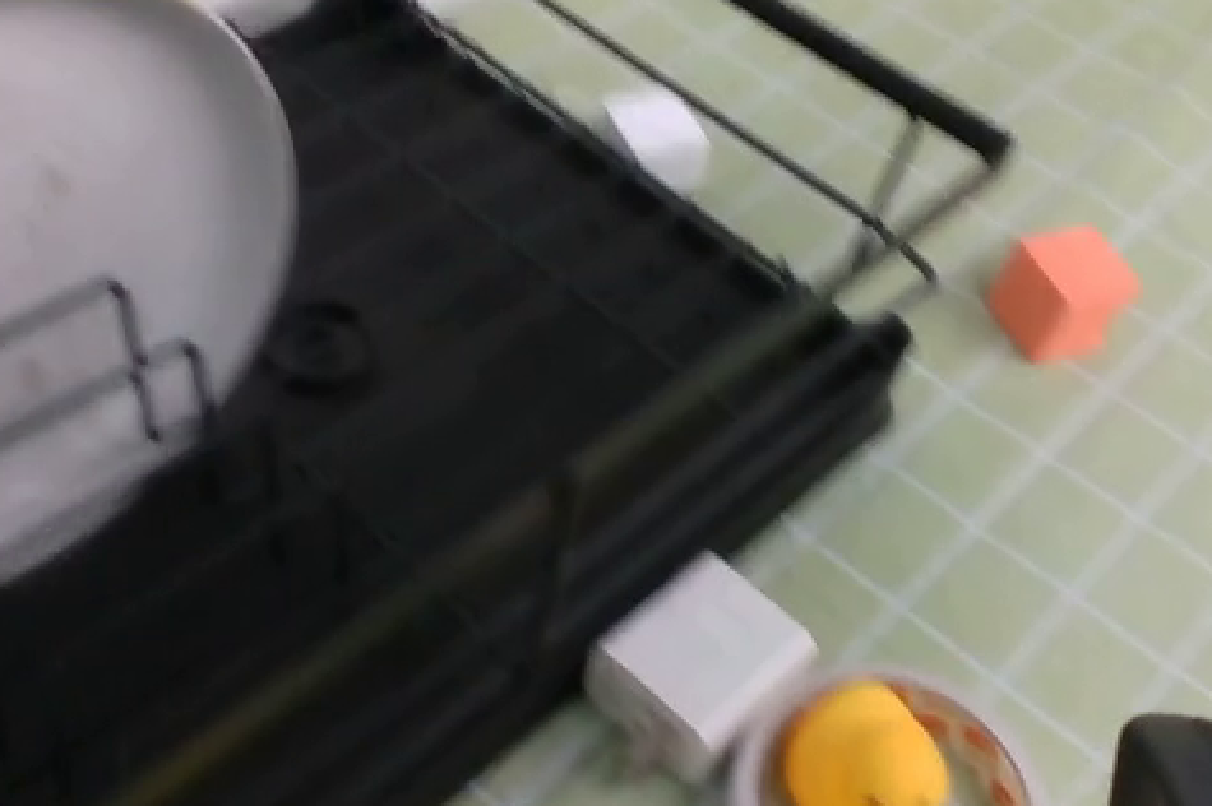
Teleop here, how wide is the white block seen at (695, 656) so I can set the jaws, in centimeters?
about 6.0 cm
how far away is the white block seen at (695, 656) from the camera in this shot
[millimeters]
about 461 mm
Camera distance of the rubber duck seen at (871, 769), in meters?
about 0.446 m
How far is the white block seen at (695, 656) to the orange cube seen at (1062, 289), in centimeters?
about 23.4 cm
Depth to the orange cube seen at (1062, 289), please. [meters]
about 0.596 m
